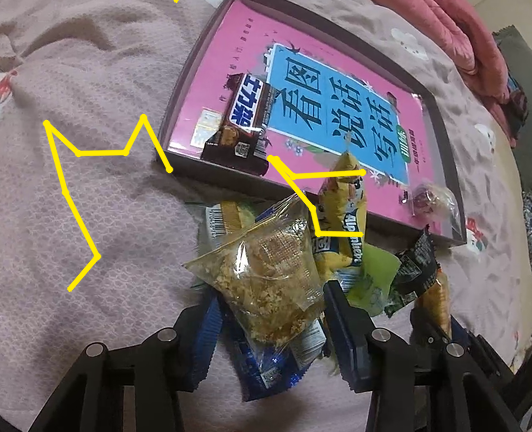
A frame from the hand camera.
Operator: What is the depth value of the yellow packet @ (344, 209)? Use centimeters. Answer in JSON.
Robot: {"answer_cm": 12.6}
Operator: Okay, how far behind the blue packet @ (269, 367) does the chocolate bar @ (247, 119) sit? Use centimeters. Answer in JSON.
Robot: {"answer_cm": 3.0}
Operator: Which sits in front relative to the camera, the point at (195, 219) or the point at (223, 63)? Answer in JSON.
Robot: {"answer": "point at (195, 219)"}
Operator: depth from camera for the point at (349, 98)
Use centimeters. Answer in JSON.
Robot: {"answer_cm": 22.9}
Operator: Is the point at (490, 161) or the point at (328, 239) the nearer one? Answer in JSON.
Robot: {"answer": "point at (328, 239)"}
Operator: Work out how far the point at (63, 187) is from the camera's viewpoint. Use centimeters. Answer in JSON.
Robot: {"answer_cm": 10.2}
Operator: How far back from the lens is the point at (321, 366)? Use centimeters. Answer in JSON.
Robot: {"answer_cm": 14.6}
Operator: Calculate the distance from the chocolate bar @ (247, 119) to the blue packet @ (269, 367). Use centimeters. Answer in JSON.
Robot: {"answer_cm": 14.4}
